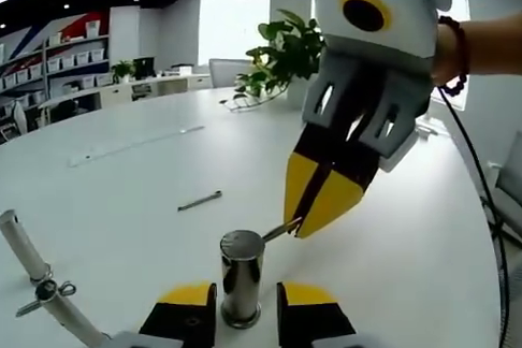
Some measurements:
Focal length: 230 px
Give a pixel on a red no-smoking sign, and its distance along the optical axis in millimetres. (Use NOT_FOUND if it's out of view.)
NOT_FOUND

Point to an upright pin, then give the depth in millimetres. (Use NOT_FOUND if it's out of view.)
241,270, 93 millimetres

